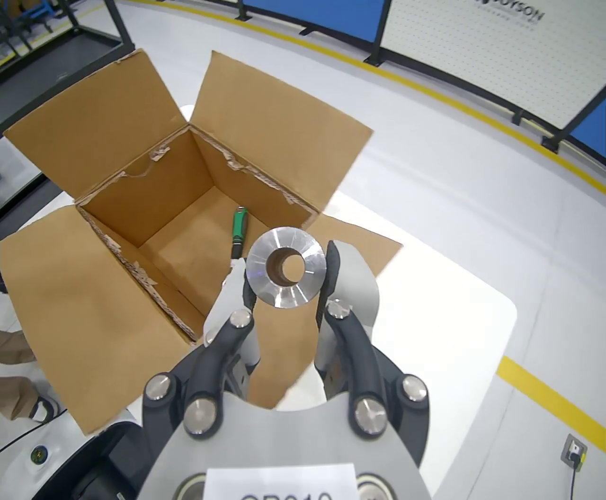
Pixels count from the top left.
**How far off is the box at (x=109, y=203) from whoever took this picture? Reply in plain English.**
From the lens, the box at (x=109, y=203) is about 14.8 inches away.

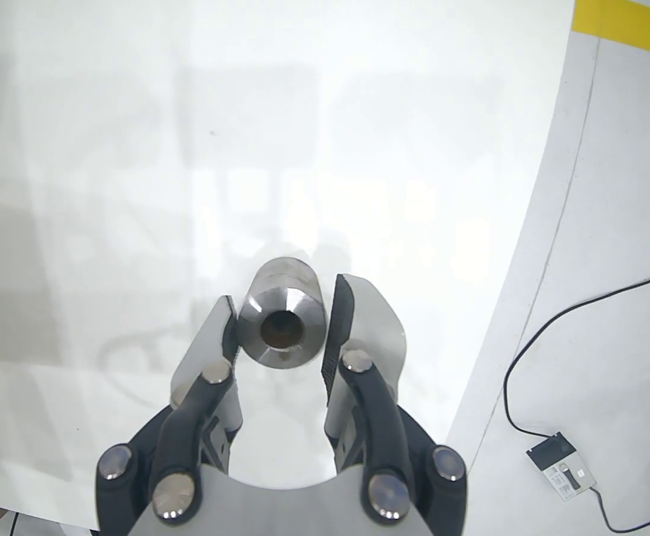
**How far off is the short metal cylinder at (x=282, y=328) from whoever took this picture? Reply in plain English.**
From the lens, the short metal cylinder at (x=282, y=328) is about 4.3 inches away.

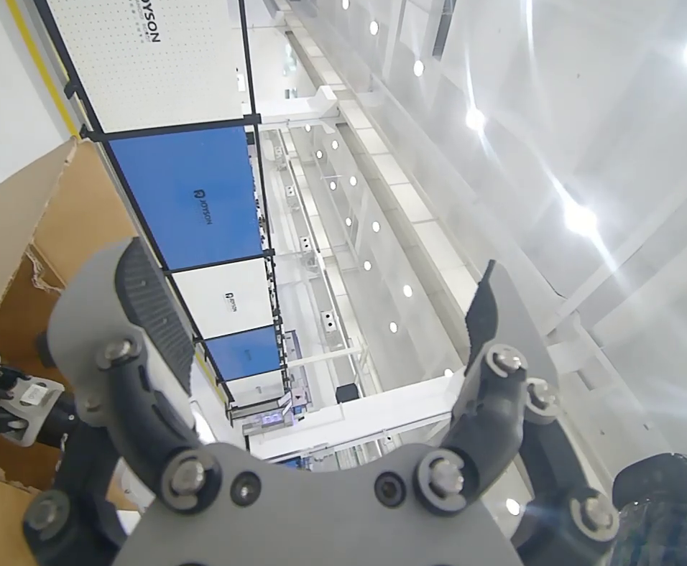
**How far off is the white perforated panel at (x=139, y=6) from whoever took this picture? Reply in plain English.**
From the lens, the white perforated panel at (x=139, y=6) is about 62.9 inches away.

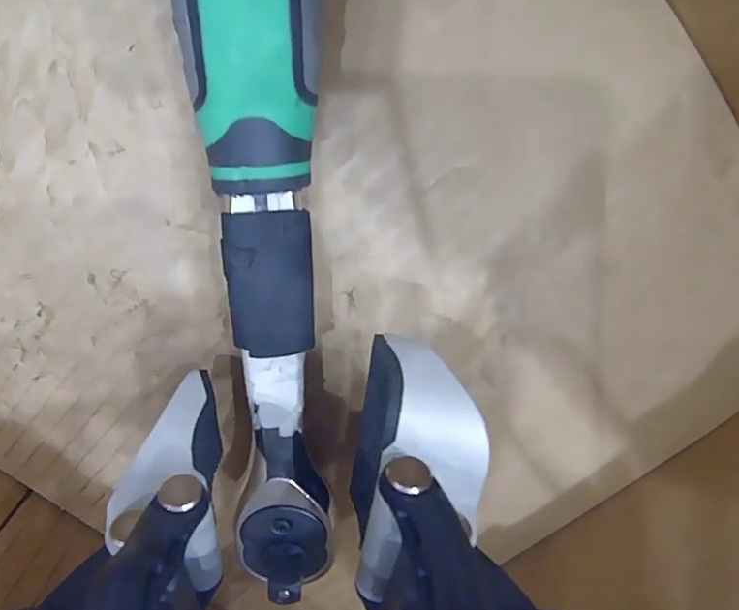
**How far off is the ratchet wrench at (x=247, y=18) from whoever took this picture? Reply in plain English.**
From the lens, the ratchet wrench at (x=247, y=18) is about 3.3 inches away.

